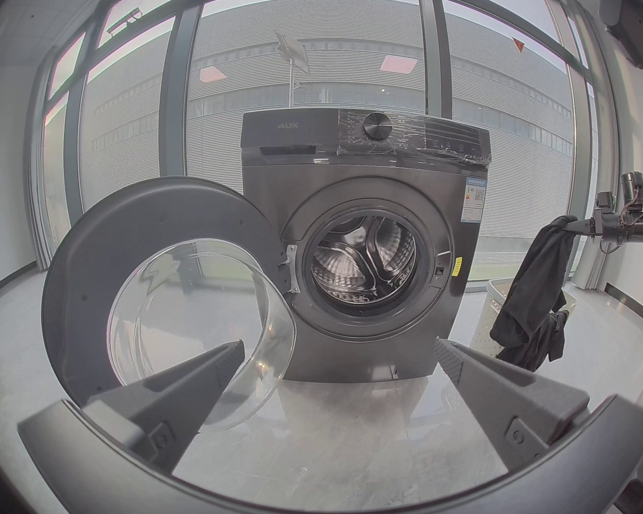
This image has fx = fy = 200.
> Please verify whether the lens is less than 570 mm from the washing machine at (367, 240).
nope
> Depth reading at the point at (166, 222), in millimetres? Just the number.
212
> The point at (281, 363) and the point at (238, 89): which is further from the camera?
point at (238, 89)
> How far off is the washing machine at (367, 240) from the point at (207, 262), in millimetres? Just the number.
571
> From the camera's point of view, how much farther is the point at (309, 255) than the point at (249, 224), in millimetres? Just the number.
145
> How far from the point at (309, 255) is the point at (281, 363), in millimetres? Just the number.
245
